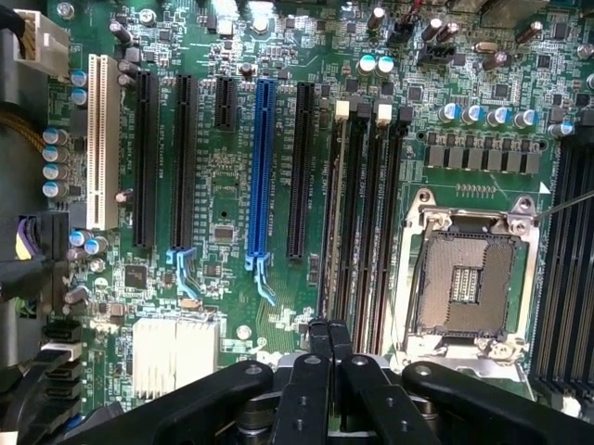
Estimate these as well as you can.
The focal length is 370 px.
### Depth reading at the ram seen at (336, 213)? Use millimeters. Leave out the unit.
196

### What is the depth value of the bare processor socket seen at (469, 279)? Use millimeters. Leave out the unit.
200

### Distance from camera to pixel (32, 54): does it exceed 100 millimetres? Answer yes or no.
yes

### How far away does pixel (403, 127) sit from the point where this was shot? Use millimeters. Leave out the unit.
178

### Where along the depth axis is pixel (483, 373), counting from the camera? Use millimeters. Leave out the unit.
195

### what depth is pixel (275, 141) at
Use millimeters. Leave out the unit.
193

